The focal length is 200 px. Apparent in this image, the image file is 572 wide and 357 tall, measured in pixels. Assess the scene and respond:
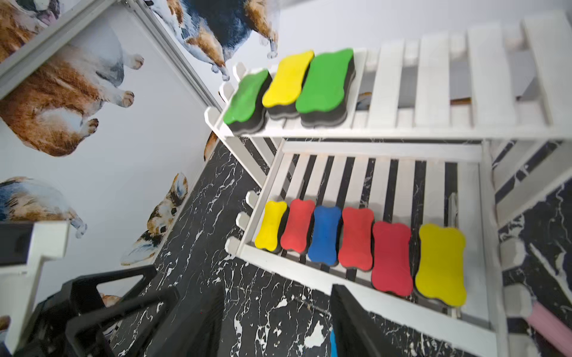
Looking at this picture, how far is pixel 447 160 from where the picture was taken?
258mm

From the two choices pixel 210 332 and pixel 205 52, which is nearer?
pixel 210 332

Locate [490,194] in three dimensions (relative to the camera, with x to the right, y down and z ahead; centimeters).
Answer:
(22.8, 1.3, 21.3)

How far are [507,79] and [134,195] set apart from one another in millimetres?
723

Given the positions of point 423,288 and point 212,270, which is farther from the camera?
point 212,270

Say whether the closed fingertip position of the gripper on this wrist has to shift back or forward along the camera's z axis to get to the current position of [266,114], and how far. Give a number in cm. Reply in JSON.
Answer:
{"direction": "forward", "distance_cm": 11.5}

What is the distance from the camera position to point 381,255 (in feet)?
0.729

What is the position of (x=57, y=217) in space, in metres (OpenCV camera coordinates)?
(-0.482, 0.074, 0.438)

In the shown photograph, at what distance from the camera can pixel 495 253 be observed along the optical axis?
0.191 meters

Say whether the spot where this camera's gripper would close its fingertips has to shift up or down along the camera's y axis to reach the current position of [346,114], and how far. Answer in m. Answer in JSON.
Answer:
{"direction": "up", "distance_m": 0.103}

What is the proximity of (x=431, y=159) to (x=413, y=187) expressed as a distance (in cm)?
4.2

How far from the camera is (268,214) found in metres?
0.304

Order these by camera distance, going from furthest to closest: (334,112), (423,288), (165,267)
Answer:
(165,267), (423,288), (334,112)

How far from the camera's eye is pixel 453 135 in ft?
0.439

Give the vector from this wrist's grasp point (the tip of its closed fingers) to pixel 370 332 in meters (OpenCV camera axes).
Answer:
(0.024, -0.006, -0.031)

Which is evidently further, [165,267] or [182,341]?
[165,267]

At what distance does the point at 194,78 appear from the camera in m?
0.679

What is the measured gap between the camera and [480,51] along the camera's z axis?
0.149 metres

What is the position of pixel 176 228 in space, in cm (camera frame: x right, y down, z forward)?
(-29.7, 13.0, 59.3)

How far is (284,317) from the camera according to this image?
36.8 cm

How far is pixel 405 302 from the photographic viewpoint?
20.3cm

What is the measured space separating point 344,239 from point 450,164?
172 millimetres

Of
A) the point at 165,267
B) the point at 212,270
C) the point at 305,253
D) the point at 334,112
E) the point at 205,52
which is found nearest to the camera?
the point at 334,112

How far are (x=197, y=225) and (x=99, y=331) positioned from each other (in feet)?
1.314

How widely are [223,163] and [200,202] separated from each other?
5.33 inches

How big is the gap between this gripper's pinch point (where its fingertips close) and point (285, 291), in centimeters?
33.0

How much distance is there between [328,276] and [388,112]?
180 mm
